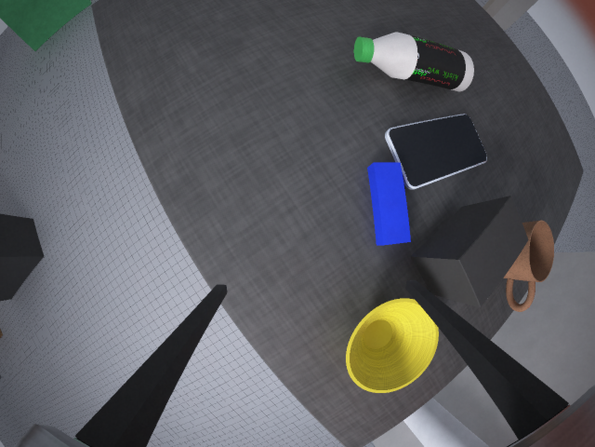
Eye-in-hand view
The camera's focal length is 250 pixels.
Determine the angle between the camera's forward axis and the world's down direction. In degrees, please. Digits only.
7

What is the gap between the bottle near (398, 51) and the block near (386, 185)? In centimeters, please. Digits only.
10.6

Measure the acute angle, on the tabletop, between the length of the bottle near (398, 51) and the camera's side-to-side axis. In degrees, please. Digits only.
4

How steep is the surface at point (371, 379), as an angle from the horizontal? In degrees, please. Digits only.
57

